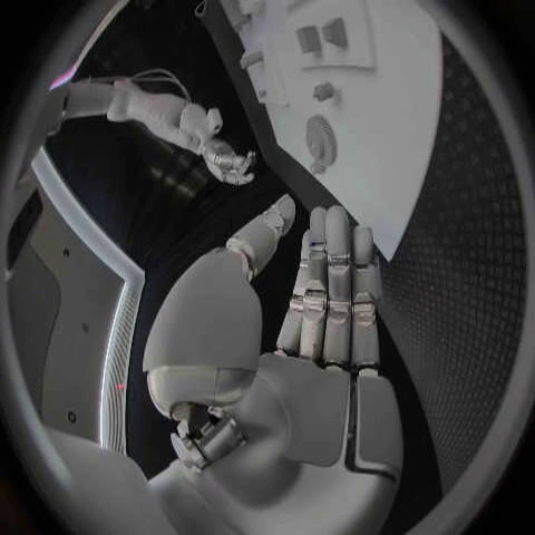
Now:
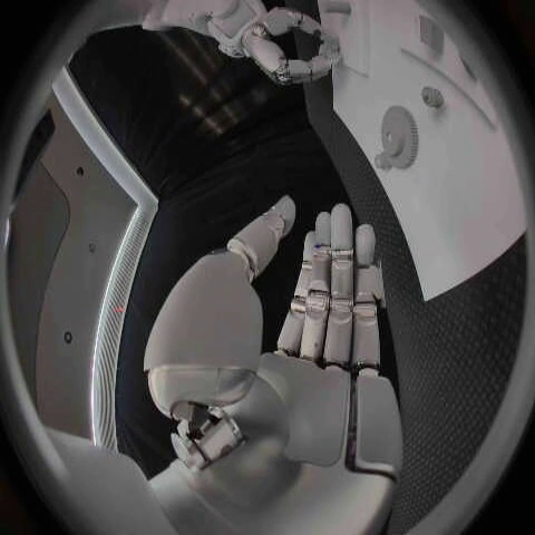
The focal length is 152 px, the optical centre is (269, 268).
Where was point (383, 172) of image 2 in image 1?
[320, 174]
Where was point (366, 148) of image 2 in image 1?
[304, 163]
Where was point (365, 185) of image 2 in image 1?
[315, 195]
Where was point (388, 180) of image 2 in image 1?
[325, 179]
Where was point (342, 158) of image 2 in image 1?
[295, 182]
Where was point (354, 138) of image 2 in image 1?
[297, 160]
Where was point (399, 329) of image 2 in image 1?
[379, 303]
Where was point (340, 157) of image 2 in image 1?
[294, 182]
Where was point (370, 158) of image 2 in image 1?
[310, 170]
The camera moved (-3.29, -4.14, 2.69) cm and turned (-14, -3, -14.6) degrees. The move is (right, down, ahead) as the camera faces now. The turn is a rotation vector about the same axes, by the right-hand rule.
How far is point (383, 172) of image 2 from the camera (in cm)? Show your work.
Same point in image 1: (320, 174)
Lens distortion: too large to triangulate
Depth: about 17.6 cm
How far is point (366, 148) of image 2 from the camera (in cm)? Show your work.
Same point in image 1: (304, 163)
Lens distortion: too large to triangulate
Depth: about 21.0 cm
